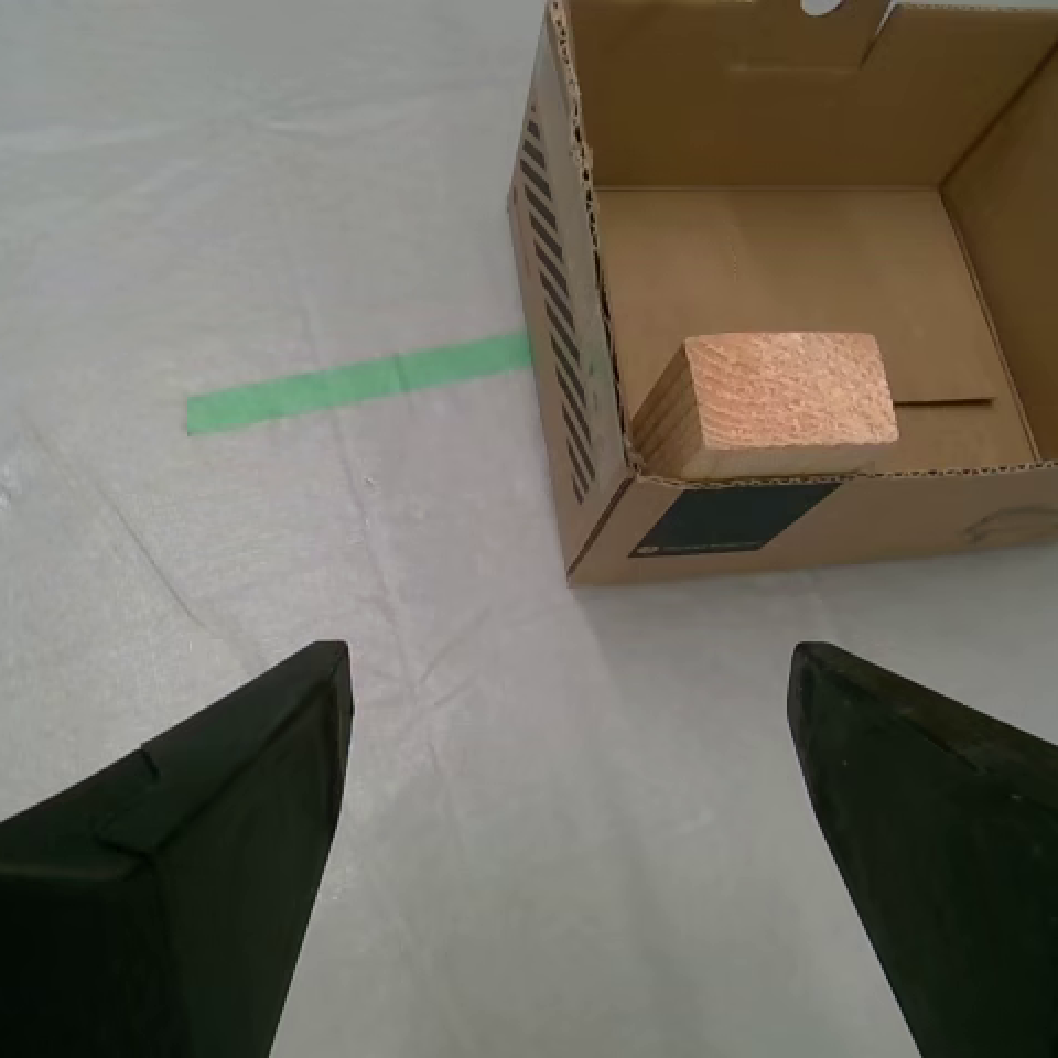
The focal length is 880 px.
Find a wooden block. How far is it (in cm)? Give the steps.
Position in the image: (785, 402)
Edges: (761, 334), (767, 475)
Size in the image = √((767 - 761)² + (475 - 334)²) = 141 px
Actual size ≈ 4.1 cm
Depth = focal length × actual size / size in the image = 880 × 4.1 / 141 = 25.6 cm
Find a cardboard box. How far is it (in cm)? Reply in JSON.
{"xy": [926, 181], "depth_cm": 44.2}
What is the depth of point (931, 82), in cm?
37.9
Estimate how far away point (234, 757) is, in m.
0.073
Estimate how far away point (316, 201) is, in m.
0.412
